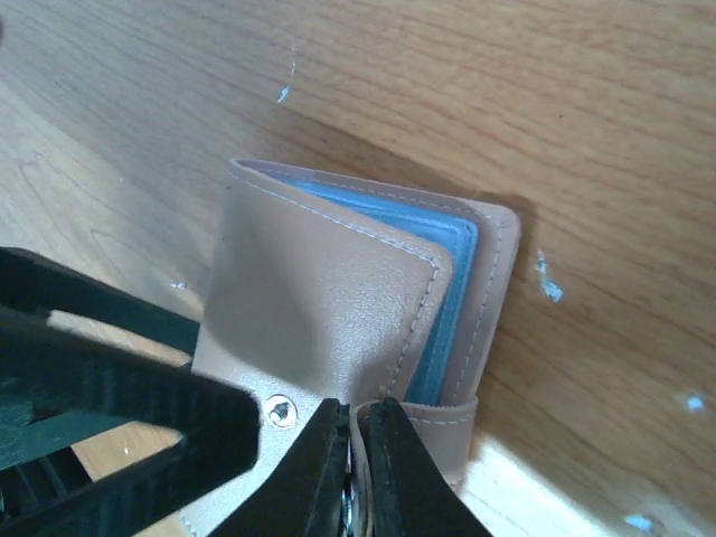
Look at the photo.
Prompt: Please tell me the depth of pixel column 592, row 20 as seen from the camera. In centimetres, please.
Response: About 8.3 cm from the camera.

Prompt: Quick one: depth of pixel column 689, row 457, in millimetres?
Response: Maybe 81 mm.

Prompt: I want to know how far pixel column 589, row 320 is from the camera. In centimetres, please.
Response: 8.8 cm or so.

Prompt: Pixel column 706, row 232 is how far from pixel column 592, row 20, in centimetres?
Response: The distance is about 4.5 cm.

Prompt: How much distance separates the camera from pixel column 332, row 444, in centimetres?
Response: The depth is 7.1 cm.

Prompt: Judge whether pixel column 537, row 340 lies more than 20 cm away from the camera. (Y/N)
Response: N

